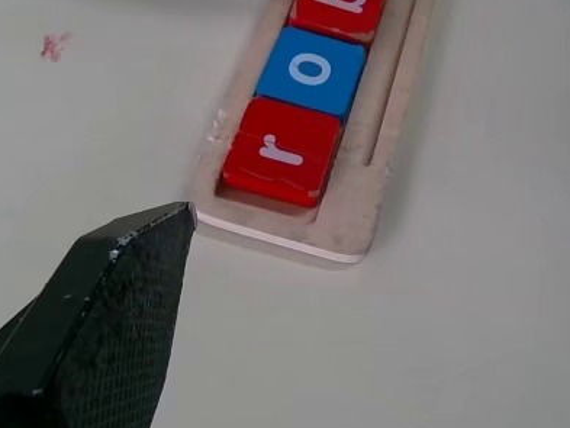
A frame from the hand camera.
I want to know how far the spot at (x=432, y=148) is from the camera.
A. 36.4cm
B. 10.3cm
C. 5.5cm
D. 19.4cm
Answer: D
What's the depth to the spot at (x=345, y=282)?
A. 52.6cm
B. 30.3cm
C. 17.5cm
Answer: C
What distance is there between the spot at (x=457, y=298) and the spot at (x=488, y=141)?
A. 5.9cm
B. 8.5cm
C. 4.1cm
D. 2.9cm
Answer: A
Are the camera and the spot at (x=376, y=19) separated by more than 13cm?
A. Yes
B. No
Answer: A
